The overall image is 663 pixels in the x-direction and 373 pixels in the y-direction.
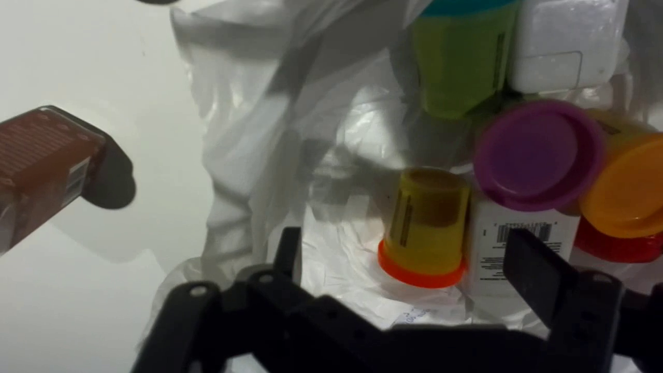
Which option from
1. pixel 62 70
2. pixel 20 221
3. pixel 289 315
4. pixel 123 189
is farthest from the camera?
pixel 123 189

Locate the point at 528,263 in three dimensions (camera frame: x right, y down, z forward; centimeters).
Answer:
(7.2, 2.8, 14.1)

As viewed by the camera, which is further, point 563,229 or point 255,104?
point 563,229

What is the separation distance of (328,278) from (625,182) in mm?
177

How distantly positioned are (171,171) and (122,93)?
53 millimetres

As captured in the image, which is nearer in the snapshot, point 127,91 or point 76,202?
point 127,91

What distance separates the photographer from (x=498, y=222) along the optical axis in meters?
0.202

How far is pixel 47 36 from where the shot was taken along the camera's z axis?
20.8cm

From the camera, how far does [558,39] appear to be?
162 mm

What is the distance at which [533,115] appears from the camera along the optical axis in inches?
6.11

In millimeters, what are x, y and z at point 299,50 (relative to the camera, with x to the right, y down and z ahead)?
(-10, -42, 116)

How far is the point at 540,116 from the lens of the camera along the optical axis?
15.5 cm

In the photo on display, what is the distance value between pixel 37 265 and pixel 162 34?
0.223 meters

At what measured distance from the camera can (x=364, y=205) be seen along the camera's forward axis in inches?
9.35

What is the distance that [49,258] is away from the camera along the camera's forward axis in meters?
0.294

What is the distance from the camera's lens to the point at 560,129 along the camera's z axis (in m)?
0.157

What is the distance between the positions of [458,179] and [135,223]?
0.218 meters

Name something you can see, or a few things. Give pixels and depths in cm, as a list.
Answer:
- white case [566, 46]: 16.3 cm
- purple-lidded tub [539, 156]: 16.3 cm
- white barcoded box [487, 249]: 21.1 cm
- orange-lidded tub [629, 187]: 16.5 cm
